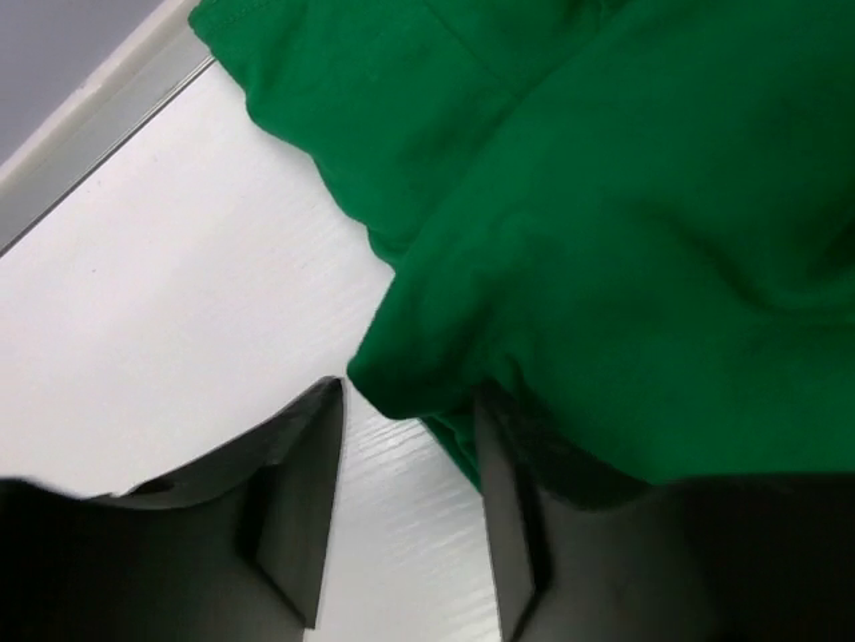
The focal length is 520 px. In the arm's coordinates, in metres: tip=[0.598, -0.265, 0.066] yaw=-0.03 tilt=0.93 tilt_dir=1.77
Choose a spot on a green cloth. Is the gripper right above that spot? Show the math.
Green cloth: at (601, 190)
Where the gripper would land: (410, 385)
Offset right in the picture: about 0.053 m
Offset up in the picture: about 0.049 m
Picture right, in the arm's axes = (cos(yaw), sin(yaw)) = (cos(-0.03), sin(-0.03)) = (1.000, -0.030)
Picture up, in the arm's axes = (-sin(yaw), cos(yaw)) = (0.030, 1.000)
Move = offset right * picture right + offset up * picture up = 0.053 * (1.000, -0.030) + 0.049 * (0.030, 1.000) = (0.054, 0.047) m
Goal = tip + move = (0.598, -0.265) + (0.054, 0.047) = (0.652, -0.218) m
Distance to move = sqrt(0.054^2 + 0.047^2) = 0.072 m
Lined up (within 0.02 m)? 0.072 >= 0.02, so no
